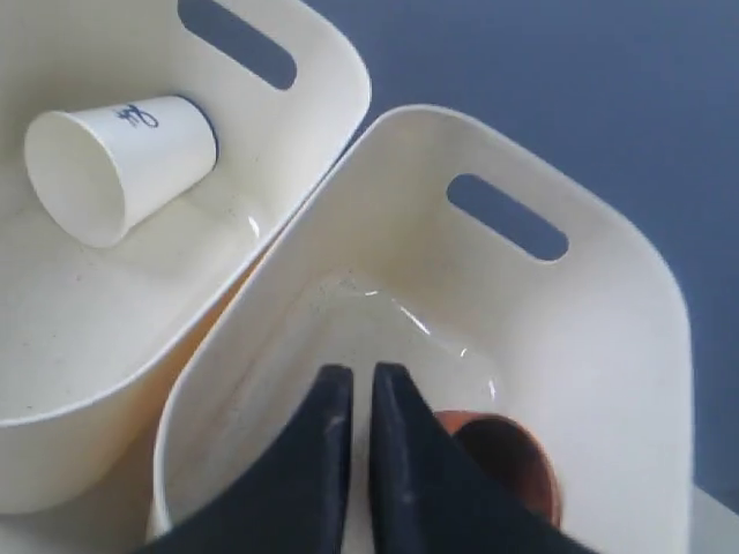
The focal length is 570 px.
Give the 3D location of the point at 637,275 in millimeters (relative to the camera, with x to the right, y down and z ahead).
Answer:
(141, 11, 299)

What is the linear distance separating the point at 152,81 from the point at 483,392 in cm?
28.4

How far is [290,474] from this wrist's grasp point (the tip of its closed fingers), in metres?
0.04

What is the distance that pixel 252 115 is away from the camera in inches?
13.61

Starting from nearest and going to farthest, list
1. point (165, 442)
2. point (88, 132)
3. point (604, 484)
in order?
point (165, 442) < point (604, 484) < point (88, 132)

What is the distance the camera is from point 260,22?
1.019 ft

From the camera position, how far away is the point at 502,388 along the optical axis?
0.37 metres

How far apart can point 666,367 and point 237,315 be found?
198mm

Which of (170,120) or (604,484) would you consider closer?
(604,484)

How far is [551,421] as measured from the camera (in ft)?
1.02

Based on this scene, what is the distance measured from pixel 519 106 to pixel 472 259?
10.4cm

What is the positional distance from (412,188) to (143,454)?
199 millimetres

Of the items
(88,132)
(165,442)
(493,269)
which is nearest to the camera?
(165,442)

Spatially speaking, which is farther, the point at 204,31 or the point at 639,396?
the point at 204,31

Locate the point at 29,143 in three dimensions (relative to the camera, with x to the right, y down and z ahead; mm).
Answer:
(-181, -59, 307)

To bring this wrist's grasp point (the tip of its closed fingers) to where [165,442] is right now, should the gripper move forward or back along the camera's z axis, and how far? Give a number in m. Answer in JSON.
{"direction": "forward", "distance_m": 0.030}

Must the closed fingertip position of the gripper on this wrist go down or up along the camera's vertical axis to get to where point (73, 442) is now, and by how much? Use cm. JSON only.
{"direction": "down", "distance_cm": 2.4}

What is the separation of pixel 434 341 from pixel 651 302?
141mm

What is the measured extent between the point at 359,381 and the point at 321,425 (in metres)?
0.26

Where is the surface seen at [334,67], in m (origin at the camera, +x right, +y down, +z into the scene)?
(-0.018, -0.098, 0.301)

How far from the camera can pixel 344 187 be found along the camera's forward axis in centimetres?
26.7

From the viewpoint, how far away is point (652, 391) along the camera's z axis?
10.21 inches

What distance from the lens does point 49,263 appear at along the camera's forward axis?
0.32 meters

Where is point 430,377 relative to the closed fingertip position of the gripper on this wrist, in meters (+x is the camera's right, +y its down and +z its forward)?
(0.041, 0.049, 0.247)

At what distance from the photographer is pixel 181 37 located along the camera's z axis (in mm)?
331

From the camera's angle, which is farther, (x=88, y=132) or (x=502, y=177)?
(x=502, y=177)

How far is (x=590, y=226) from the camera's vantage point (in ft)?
1.04
